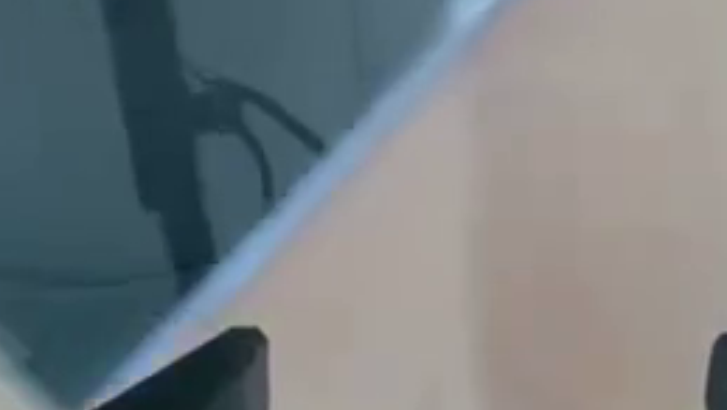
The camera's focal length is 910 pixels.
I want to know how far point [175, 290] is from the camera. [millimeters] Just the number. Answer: 172
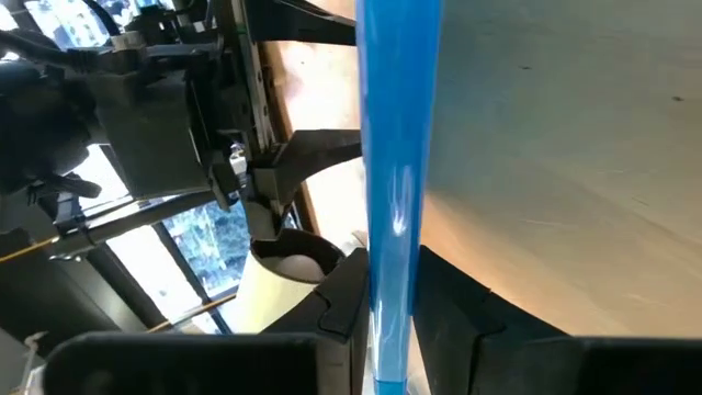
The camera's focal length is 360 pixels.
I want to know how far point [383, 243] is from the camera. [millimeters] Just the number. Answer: 79
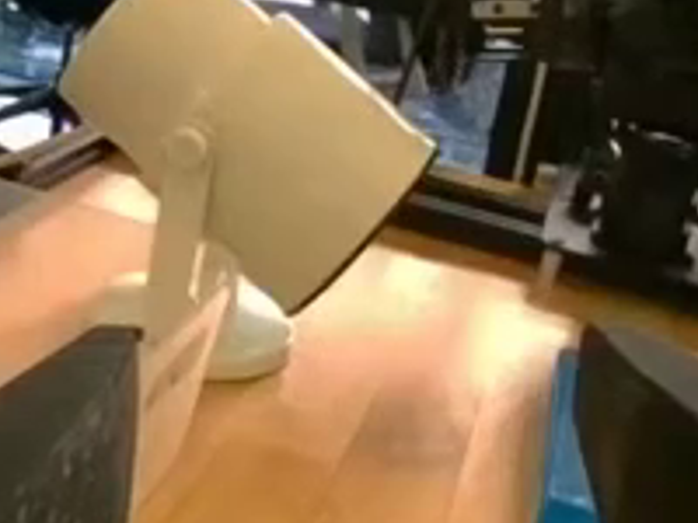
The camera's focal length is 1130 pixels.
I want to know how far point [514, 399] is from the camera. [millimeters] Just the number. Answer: 587
